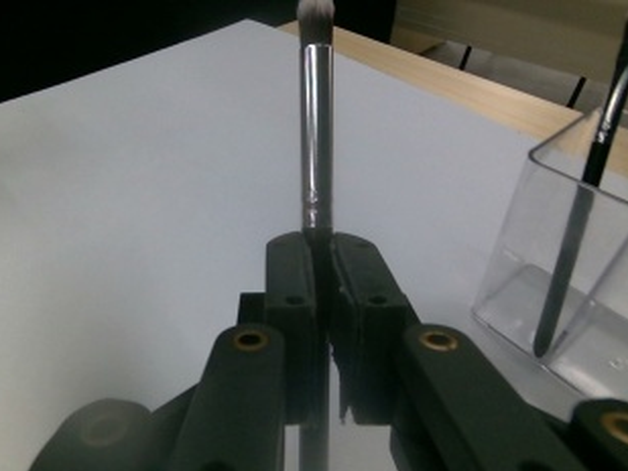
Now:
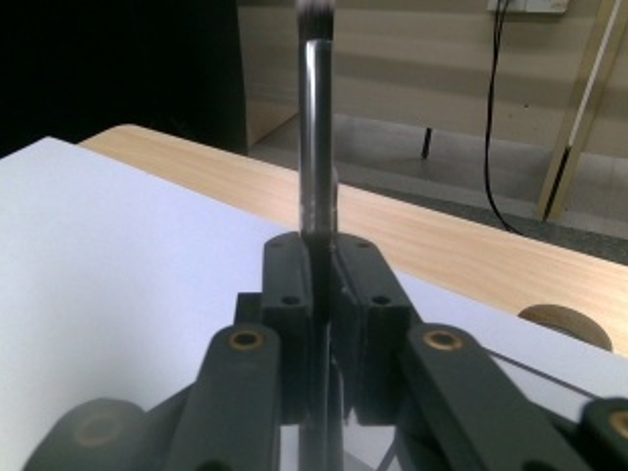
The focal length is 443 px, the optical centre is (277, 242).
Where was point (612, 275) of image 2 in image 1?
out of view
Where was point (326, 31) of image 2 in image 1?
moved
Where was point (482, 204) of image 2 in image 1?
hidden
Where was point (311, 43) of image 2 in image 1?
moved
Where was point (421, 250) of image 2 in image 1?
hidden
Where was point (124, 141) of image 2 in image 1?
hidden
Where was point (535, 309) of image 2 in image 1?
out of view
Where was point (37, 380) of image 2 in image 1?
[284, 188]
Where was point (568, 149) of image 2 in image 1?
out of view
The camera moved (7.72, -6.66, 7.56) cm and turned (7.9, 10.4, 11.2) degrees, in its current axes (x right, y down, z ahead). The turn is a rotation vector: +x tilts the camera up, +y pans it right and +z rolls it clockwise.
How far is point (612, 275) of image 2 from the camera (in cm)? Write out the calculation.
Match in image 1: out of view, so can't triangulate
Depth by eye ≈ 29.1 cm
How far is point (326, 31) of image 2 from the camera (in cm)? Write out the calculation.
Match in image 1: it moved, so can't triangulate
Depth by eye ≈ 9.9 cm
